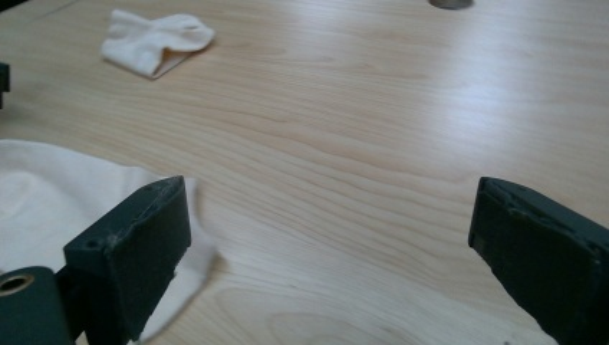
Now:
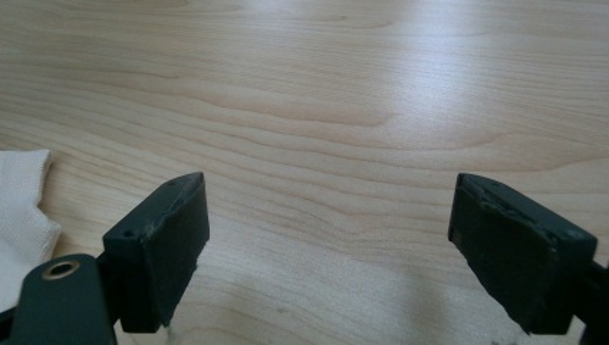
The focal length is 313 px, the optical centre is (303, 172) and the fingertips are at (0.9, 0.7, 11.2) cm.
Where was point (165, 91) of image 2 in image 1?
[276, 133]
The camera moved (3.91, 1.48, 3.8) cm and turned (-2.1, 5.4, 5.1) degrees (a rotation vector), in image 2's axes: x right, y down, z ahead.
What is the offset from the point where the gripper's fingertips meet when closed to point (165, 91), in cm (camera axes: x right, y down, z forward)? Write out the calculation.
Same point in image 1: (276, 133)
Lens distortion: small
Corrected for the turn = (276, 133) rotated by (2.1, -5.4, -5.1) degrees = (242, 125)
Parallax in x = 242 − 165 = 77 px
Pixels from centre = 242 − 303 = -61 px
Depth = (focal length × move right − pixels from centre × move ahead) / parallax = (313 × 3.91 − (-61) × 3.8) / 77 = (1223.83 − (-231.8)) / 77 = 1455.63 / 77 = 18.9 cm
Right of the camera = (x − centre x) × depth / focal length = (165 − 303) × 18.9 / 313 = -8.3 cm
Down from the camera = (y − centre y) × depth / focal length = (91 − 172) × 18.9 / 313 = -4.9 cm
From the fingertips = (right, down, depth) − fingertips = (-8.3, -4.9, 18.9) − (0.9, 0.7, 11.2) = (-9.2, -5.6, 7.7) cm
If I closed now, would that point be between the fingertips? no
